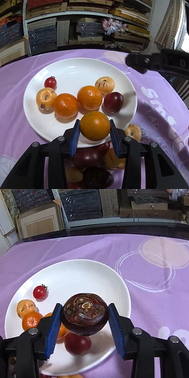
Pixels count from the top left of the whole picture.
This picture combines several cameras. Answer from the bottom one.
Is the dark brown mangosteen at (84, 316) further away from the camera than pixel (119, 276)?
no
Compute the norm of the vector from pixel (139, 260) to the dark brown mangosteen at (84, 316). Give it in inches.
Estimated: 10.4 in.
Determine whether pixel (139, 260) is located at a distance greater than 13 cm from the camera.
yes
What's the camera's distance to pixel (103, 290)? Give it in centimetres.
Estimated at 26.3 cm.
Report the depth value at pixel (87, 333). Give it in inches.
Depth: 4.1 in.
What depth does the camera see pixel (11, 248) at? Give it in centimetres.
59.1 cm or so.
